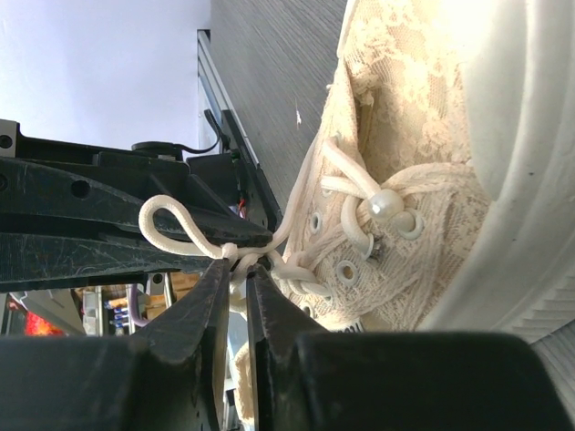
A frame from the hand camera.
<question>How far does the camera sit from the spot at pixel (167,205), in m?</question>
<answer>0.152 m</answer>
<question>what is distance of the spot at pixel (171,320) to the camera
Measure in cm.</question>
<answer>8.5 cm</answer>
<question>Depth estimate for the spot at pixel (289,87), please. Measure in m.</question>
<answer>0.311 m</answer>
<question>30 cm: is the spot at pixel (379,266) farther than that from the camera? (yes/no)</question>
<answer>no</answer>
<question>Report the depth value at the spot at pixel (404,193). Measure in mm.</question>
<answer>114 mm</answer>
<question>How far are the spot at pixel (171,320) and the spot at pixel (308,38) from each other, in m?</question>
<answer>0.234 m</answer>
